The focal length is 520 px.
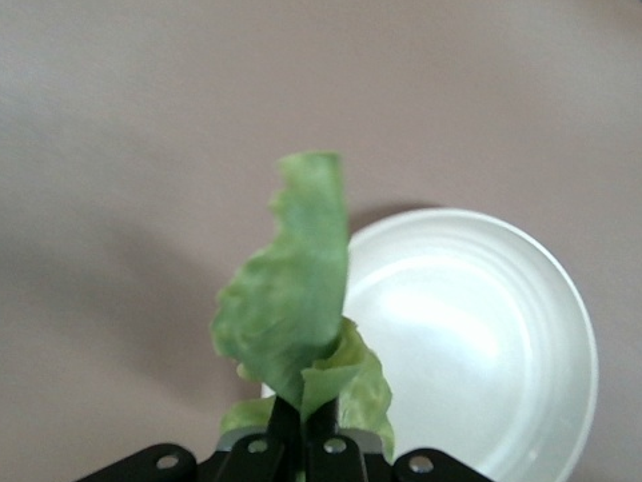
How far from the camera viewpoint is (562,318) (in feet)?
1.01

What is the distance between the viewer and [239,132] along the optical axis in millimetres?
284

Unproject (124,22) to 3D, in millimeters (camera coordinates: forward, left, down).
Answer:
(270, 102, -114)

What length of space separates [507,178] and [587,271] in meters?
0.08

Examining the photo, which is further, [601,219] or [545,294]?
[601,219]

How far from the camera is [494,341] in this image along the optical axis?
0.31 m

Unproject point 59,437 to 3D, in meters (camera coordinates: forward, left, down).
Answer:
(0.275, 0.136, 0.102)

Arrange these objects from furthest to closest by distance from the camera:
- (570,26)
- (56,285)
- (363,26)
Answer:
(570,26) > (363,26) > (56,285)

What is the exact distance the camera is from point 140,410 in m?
0.28

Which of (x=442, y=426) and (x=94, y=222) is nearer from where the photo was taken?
(x=94, y=222)

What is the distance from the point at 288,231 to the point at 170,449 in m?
0.07

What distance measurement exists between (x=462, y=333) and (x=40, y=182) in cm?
24.6

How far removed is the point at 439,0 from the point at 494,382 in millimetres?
233

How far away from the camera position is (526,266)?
0.30m

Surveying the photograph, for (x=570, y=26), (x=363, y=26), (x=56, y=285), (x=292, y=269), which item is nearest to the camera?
(x=292, y=269)

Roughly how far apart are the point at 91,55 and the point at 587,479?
15.57 inches

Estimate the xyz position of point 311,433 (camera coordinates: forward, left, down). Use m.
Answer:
(0.130, 0.002, 0.048)

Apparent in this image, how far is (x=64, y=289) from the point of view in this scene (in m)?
0.27

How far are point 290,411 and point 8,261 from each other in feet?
0.65

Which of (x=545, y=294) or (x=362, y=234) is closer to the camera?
(x=362, y=234)

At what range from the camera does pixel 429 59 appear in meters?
0.30

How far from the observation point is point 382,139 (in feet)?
0.98

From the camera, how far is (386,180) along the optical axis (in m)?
0.30
